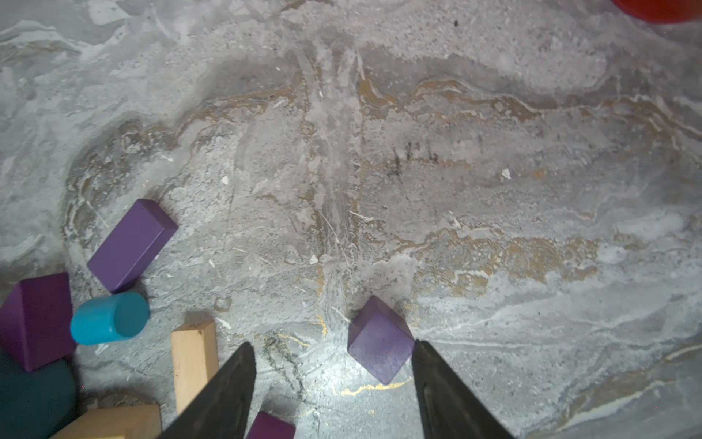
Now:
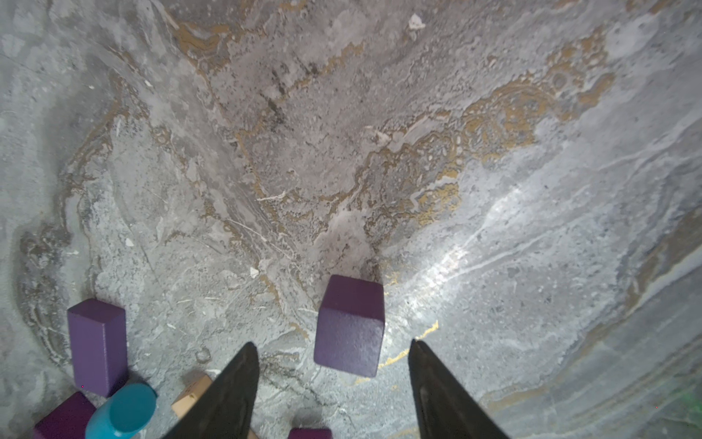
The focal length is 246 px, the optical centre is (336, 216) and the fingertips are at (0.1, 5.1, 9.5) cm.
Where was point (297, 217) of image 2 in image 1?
[371, 239]
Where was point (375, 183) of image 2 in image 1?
[437, 249]
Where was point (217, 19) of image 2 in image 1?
[392, 93]
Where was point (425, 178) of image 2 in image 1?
[470, 265]
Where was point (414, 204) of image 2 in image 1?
[455, 278]
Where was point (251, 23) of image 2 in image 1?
[411, 109]
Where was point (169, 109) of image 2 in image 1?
[324, 117]
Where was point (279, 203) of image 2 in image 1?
[364, 222]
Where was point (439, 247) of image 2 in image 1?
[457, 316]
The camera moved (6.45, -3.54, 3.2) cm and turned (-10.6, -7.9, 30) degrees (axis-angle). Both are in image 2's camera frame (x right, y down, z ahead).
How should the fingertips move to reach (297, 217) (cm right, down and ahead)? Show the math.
Match in image 1: (371, 239)
Lens distortion: small
Without the rotation = (371, 239) rotated by (10.6, 7.9, -30) degrees = (401, 165)
Parallax in x = 401 - 297 = 104 px
Pixels from centre = 401 - 336 = 65 px
Depth = (focal length * move right - pixels from centre * move ahead) / parallax = (246 * 6.45 - 65 * 3.2) / 104 = (1586.7 - 208) / 104 = 1378.7 / 104 = 13.3 cm
Right of the camera = (x - centre x) * depth / focal length = (297 - 336) * 13.3 / 246 = -2.1 cm
Down from the camera = (y - centre y) * depth / focal length = (217 - 216) * 13.3 / 246 = 0.1 cm
Offset = (right, down, depth) - fingertips = (-2.1, 0.1, 13.3) - (0.1, 5.1, 9.5) = (-2.2, -5.0, 3.8) cm
Between the fingers? no
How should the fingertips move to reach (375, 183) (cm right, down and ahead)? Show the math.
Match in image 1: (437, 249)
Lens distortion: small
Without the rotation = (437, 249) rotated by (10.6, 7.9, -30) degrees = (471, 137)
Parallax in x = 471 - 375 = 96 px
Pixels from centre = 471 - 336 = 135 px
Depth = (focal length * move right - pixels from centre * move ahead) / parallax = (246 * 6.45 - 135 * 3.2) / 96 = (1586.7 - 432) / 96 = 1154.7 / 96 = 12.0 cm
Right of the camera = (x - centre x) * depth / focal length = (375 - 336) * 12.0 / 246 = 1.9 cm
Down from the camera = (y - centre y) * depth / focal length = (183 - 216) * 12.0 / 246 = -1.6 cm
Offset = (right, down, depth) - fingertips = (1.9, -1.6, 12.0) - (0.1, 5.1, 9.5) = (1.8, -6.7, 2.5) cm
Between the fingers? no
